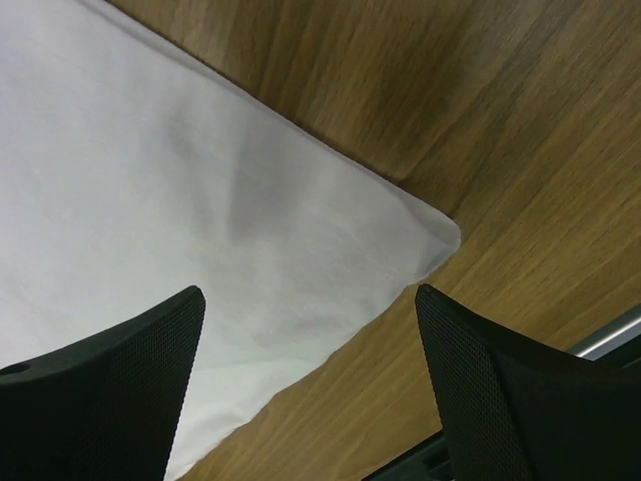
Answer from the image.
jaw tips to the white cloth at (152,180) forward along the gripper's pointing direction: 4 cm.
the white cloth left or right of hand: Left.
